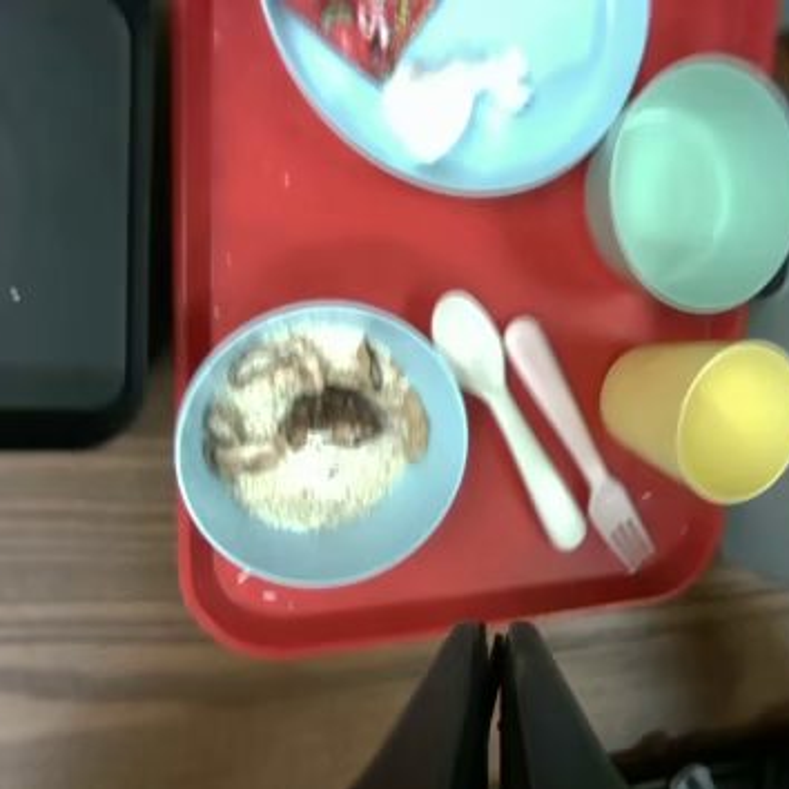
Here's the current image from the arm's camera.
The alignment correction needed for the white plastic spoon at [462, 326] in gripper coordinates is 0.7 in to the left and 1.9 in down.
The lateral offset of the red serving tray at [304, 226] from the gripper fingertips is 3.5 in to the left.
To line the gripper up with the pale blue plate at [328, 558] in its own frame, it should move 3.0 in to the left and 5.2 in down.
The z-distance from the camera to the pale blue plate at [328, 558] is 12.7 in.
